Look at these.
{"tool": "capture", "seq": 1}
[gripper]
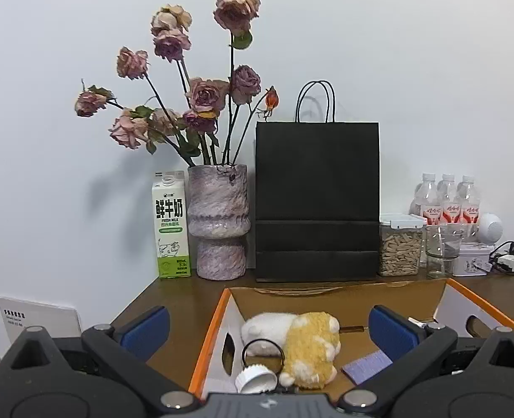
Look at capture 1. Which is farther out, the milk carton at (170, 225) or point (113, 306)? Point (113, 306)
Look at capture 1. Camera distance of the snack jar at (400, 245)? 61.7 cm
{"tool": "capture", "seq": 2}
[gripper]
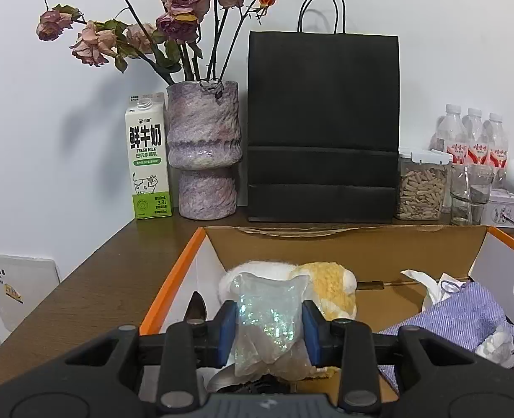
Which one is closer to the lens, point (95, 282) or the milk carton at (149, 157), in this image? Point (95, 282)
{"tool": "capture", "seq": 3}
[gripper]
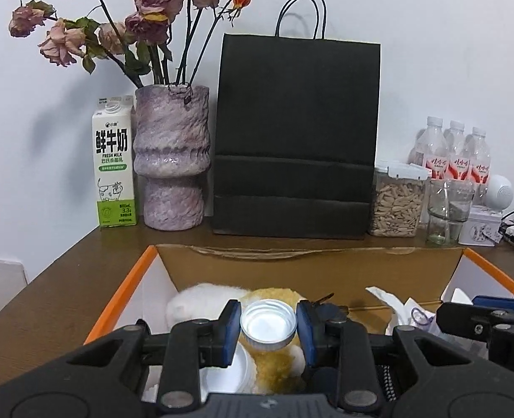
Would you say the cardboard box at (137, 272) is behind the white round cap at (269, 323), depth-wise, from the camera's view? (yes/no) Yes
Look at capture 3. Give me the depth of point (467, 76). 52.9 cm
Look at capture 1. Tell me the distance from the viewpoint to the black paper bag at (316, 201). 62.1 cm
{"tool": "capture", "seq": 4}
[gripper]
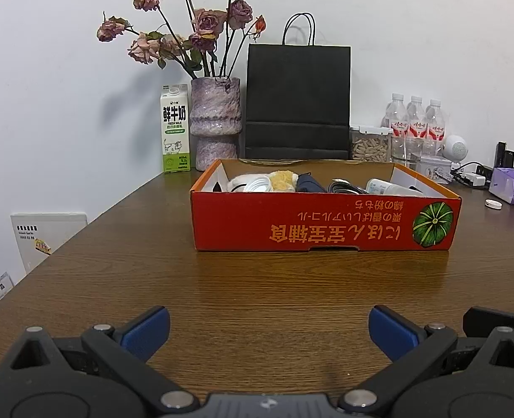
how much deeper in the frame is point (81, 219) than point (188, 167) 16.7 cm
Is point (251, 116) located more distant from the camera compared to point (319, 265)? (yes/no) Yes
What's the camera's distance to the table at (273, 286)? 29.4 cm
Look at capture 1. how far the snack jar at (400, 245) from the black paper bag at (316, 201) 20.8 cm
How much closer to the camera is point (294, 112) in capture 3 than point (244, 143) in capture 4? 35.3 cm
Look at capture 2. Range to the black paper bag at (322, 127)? 49.3 cm
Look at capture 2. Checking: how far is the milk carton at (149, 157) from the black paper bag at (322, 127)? 30.9 cm
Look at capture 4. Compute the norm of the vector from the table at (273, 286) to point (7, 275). 146.1 cm
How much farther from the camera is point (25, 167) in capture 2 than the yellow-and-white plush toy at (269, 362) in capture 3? 50.8 cm
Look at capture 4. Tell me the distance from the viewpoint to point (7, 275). 110.0 cm
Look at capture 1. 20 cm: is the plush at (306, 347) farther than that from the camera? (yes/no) Yes
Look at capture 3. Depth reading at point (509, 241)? 50.2 cm
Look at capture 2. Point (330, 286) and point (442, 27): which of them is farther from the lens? Point (442, 27)
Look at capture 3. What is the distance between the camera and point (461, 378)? 5.4 cm
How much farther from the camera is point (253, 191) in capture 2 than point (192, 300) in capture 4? 25.8 cm
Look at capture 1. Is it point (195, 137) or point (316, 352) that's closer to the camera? Point (316, 352)
